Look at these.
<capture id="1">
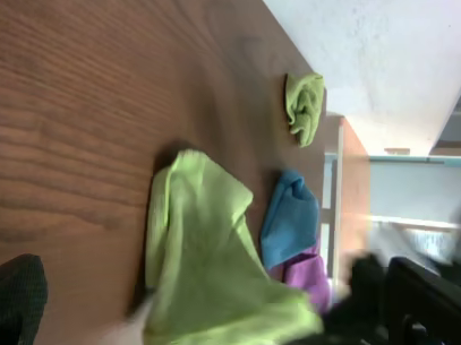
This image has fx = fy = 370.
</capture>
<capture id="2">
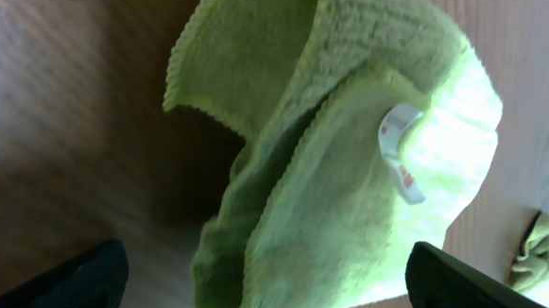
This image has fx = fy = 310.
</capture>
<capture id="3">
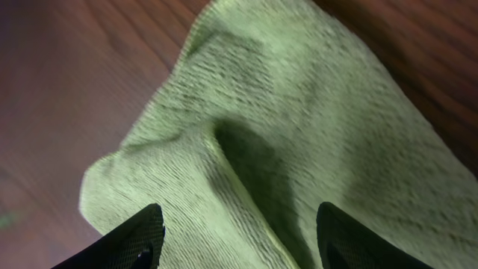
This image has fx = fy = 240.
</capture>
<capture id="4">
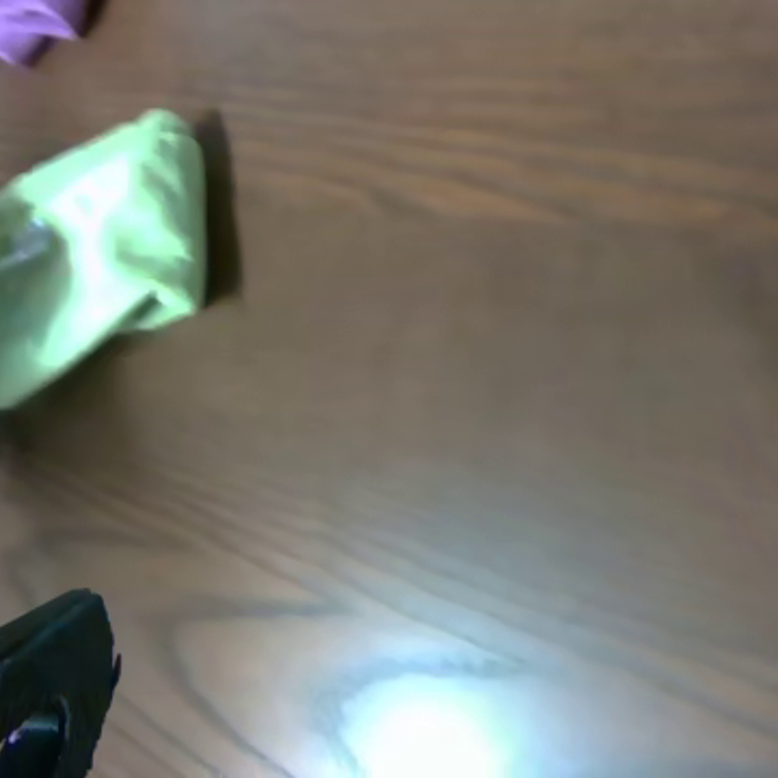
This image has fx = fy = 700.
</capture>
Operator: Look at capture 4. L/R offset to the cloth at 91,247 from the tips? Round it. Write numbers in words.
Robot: Left by eighteen centimetres.
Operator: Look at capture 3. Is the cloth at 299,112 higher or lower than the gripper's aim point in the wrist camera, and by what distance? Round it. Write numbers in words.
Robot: Up by three centimetres.
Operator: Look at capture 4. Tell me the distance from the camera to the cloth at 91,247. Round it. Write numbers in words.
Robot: Thirty-five centimetres.
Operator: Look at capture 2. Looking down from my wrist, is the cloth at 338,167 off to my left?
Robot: No.
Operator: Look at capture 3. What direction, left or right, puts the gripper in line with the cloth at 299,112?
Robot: Right.
